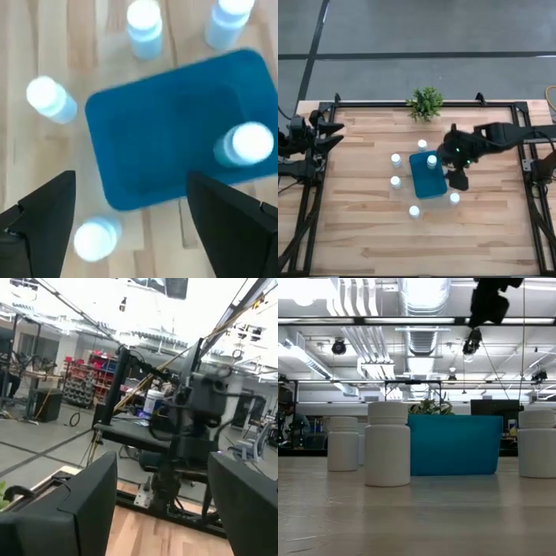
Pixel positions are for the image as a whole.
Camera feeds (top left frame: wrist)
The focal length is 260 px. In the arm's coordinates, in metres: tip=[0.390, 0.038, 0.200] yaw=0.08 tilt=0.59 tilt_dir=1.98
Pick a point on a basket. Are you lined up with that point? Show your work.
Basket: pixel (168, 150)
Going straight down, the gripper lands at: (157, 189)
Gap right in the picture ≈ 0.015 m
Gap up in the picture ≈ 0.048 m
Picture right, in the arm's axes = (cos(yaw), sin(yaw)) = (cos(0.08), sin(0.08)) = (0.997, 0.080)
Picture up, in the arm's axes = (-sin(yaw), cos(yaw)) = (-0.080, 0.997)
Move = gap right × picture right + gap up × picture up = 0.015 × (0.997, 0.080) + 0.048 × (-0.080, 0.997) = (0.011, 0.049) m
New position = tip + move = (0.390, 0.038) + (0.011, 0.049) = (0.401, 0.087) m
Distance to move = √(0.011² + 0.049²) = 0.050 m
Lined up (within 0.02 m)? 0.050 ≥ 0.02, so no
